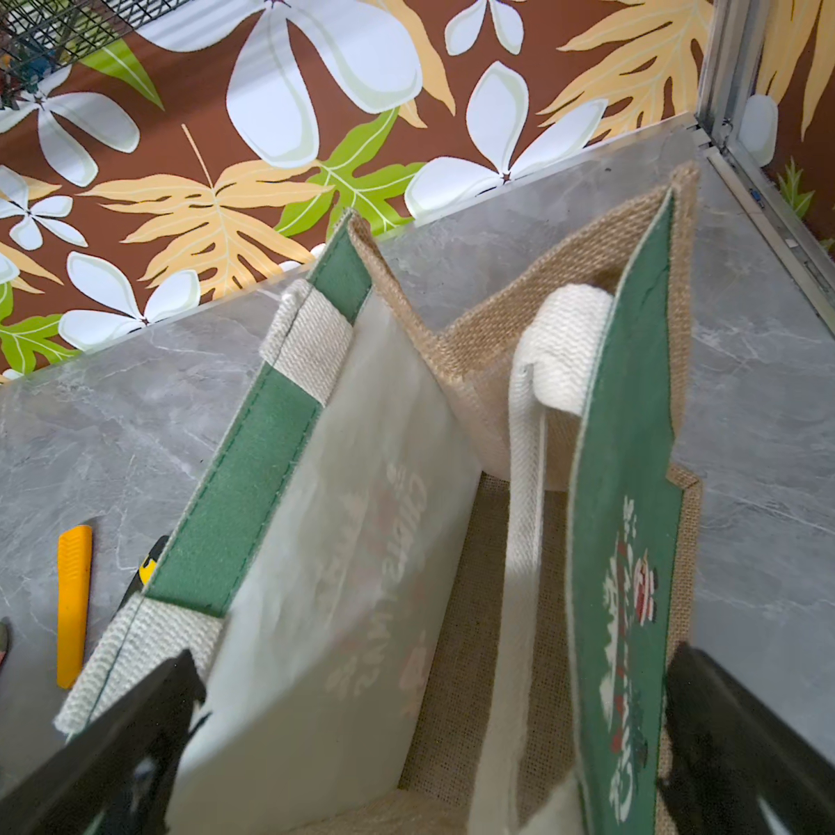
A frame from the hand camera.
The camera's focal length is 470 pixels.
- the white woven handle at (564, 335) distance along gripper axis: 67 mm
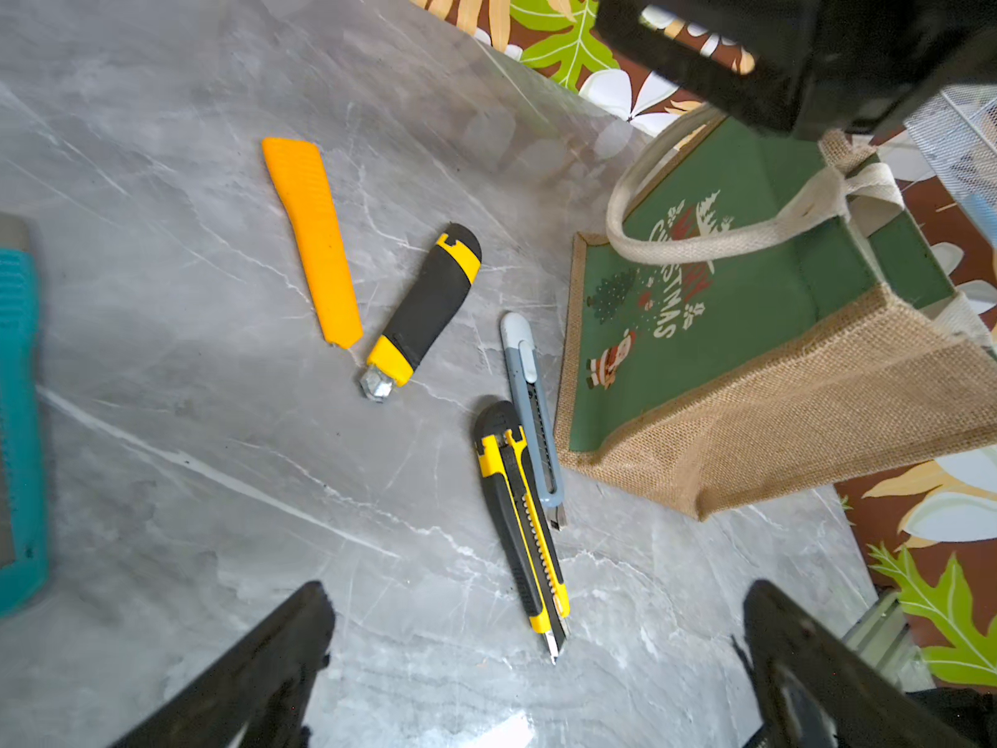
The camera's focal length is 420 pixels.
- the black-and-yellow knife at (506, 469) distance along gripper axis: 166 mm
